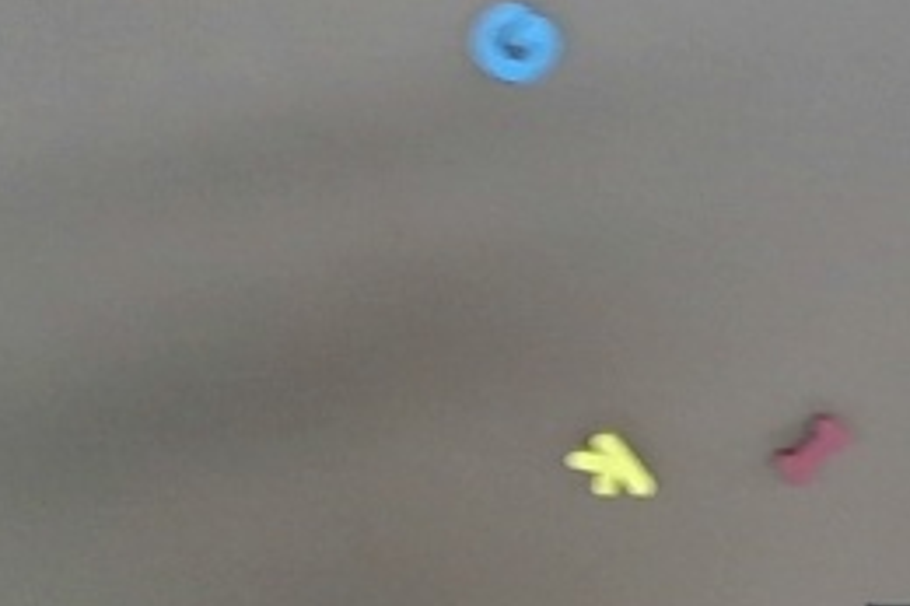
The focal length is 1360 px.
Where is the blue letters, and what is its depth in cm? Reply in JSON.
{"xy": [516, 43], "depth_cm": 56.6}
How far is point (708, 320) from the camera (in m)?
0.585
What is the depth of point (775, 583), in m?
0.604
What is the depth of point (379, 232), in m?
0.582
